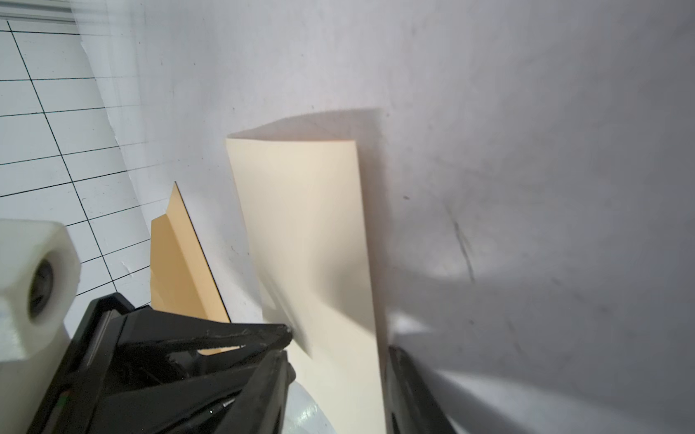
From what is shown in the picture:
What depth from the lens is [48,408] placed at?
0.113m

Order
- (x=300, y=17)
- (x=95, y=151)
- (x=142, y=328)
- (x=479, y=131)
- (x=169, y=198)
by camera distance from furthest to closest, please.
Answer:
1. (x=95, y=151)
2. (x=169, y=198)
3. (x=142, y=328)
4. (x=300, y=17)
5. (x=479, y=131)

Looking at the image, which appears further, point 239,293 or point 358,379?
point 239,293

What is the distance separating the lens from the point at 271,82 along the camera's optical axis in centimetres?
9.8

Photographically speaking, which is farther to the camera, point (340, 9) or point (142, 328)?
point (142, 328)

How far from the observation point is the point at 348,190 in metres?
0.088

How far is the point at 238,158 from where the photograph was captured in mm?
137

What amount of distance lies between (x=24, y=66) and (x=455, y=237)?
2.926 feet

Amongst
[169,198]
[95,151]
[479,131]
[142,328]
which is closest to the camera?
[479,131]

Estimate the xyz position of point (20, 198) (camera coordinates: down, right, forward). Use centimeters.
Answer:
(-3.5, -67.3, 54.6)

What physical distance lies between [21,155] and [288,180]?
0.782 metres

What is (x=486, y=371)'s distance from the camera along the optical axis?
74 mm

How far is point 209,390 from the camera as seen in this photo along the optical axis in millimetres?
126

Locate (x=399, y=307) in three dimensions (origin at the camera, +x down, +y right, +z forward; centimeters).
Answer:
(2.7, 1.6, 9.0)

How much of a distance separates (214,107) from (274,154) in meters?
0.058

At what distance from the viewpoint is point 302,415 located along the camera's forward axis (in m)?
0.185

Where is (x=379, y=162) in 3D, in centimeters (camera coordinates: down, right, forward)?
(-1.4, 0.9, 7.6)

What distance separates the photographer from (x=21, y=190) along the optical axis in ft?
1.791

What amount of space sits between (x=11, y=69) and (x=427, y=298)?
893 mm

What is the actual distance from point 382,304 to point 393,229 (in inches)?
1.11

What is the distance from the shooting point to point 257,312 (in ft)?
0.633

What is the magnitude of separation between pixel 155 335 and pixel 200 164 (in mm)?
102

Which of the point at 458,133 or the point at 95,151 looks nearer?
the point at 458,133
